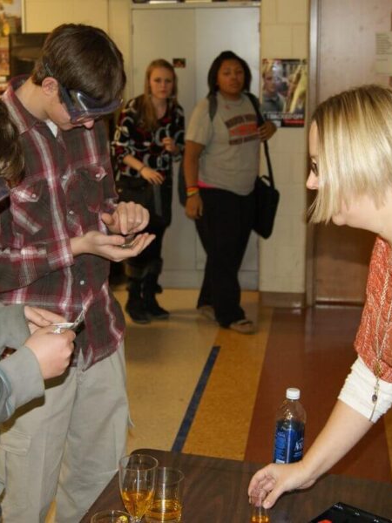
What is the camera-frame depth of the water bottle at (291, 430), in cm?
170.9
